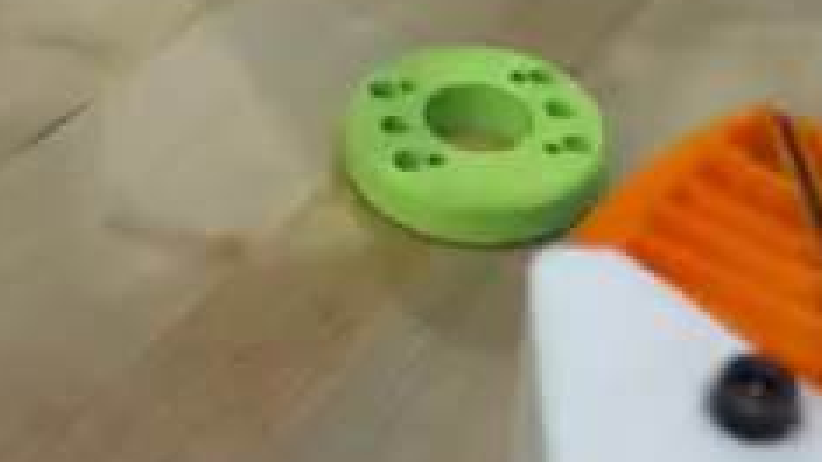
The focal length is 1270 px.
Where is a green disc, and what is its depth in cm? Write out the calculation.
Pixel: (473, 124)
Opposite edges: (344, 147), (603, 147)
Apparent size = 603 − 344 = 259 px
Actual size ≈ 8.7 cm
Depth = focal length × actual size ÷ apparent size = 1270 × 8.7 ÷ 259 = 42.7 cm
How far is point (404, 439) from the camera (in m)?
0.345
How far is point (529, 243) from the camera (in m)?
0.413
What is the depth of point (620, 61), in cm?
50.2
